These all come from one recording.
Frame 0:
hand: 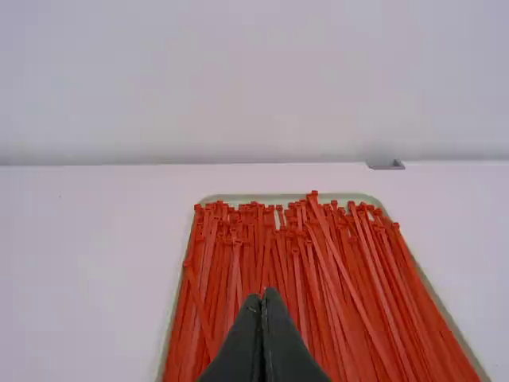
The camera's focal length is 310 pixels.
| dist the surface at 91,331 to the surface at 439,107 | 62 centimetres. |
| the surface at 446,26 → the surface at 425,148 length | 21 centimetres. |
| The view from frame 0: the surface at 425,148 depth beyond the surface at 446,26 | 11 centimetres. |
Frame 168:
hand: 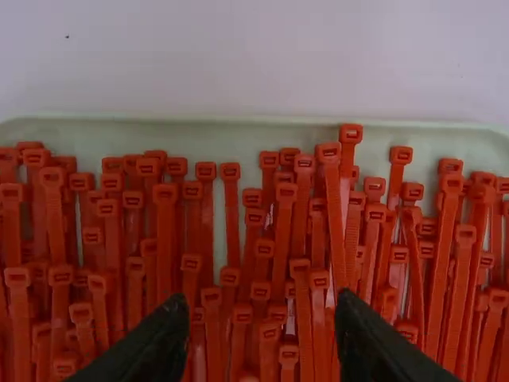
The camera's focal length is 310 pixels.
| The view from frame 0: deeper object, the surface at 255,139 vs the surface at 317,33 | The surface at 255,139. |
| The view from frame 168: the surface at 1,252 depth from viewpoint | 13 centimetres. |
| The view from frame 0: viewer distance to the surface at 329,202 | 46 centimetres. |
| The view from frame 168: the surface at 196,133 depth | 14 centimetres. |
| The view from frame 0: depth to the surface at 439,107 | 55 centimetres. |
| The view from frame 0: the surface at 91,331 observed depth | 28 centimetres. |
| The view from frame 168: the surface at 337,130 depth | 14 centimetres. |
